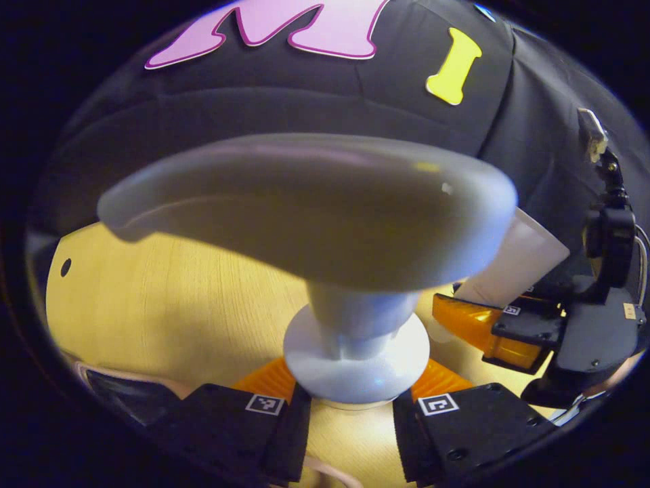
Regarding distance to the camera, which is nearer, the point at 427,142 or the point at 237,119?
the point at 237,119

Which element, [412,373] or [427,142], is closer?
[412,373]

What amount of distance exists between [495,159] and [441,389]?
2.663 feet

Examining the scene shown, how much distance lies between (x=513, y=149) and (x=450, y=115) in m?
0.362

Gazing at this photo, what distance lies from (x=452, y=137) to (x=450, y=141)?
0.050ft

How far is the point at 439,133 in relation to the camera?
16.29 inches

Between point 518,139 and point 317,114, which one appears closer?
point 317,114

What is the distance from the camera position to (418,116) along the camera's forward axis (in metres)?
0.356

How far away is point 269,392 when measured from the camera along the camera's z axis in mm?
73

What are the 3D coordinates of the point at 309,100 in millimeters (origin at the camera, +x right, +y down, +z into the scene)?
(-36, -261, 282)

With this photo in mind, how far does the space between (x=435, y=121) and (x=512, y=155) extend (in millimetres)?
405

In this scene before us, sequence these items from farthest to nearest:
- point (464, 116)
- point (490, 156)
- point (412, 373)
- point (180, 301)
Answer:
point (490, 156), point (464, 116), point (180, 301), point (412, 373)

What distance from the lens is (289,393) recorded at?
0.073 m

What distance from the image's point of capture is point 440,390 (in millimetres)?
63

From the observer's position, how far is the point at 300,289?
29.4 cm

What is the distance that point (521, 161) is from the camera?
47.4cm

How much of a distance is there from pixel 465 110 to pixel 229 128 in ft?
1.751

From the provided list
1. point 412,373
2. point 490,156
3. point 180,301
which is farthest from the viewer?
point 490,156

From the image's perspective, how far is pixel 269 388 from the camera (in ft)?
0.249

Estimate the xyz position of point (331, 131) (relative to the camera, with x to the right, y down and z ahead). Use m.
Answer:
(0.004, -0.230, 0.351)

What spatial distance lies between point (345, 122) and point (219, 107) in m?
0.224

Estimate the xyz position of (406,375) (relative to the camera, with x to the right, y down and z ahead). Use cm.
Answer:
(3.1, 6.1, 7.0)

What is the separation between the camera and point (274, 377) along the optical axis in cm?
8.7
